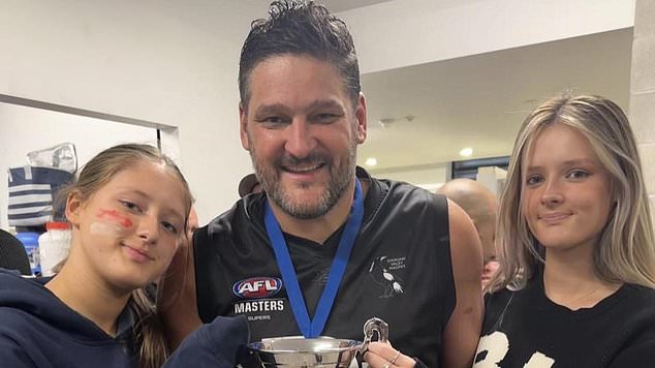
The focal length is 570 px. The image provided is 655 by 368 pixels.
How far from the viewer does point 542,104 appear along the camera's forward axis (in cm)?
129

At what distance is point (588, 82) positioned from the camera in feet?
16.4

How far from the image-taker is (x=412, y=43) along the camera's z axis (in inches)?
166

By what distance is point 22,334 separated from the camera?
0.98 metres

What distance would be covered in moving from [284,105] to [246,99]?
0.13 meters

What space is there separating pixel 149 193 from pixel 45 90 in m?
2.01

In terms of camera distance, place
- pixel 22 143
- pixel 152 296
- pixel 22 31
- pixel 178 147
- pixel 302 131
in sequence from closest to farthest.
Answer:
pixel 302 131 < pixel 152 296 < pixel 22 31 < pixel 178 147 < pixel 22 143

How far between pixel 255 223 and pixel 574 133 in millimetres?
723

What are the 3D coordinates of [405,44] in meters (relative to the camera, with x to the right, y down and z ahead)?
(0.58, -1.04, 4.26)

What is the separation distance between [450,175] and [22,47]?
836 centimetres

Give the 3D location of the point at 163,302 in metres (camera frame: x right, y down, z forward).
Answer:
(-0.38, 0.27, 1.30)

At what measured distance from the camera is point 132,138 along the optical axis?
397 cm

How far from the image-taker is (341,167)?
1.19 meters

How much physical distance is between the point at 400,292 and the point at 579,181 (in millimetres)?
433

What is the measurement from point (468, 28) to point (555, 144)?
2991mm

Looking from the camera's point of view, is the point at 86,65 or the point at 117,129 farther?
the point at 117,129

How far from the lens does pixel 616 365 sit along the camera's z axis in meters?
1.04

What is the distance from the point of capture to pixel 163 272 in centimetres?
120

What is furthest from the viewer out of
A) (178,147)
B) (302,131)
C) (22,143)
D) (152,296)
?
(22,143)

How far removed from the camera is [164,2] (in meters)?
3.55

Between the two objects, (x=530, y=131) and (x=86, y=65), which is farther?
(x=86, y=65)

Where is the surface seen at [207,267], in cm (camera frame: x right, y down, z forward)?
(-27, 19, 130)

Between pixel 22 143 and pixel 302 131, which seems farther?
pixel 22 143
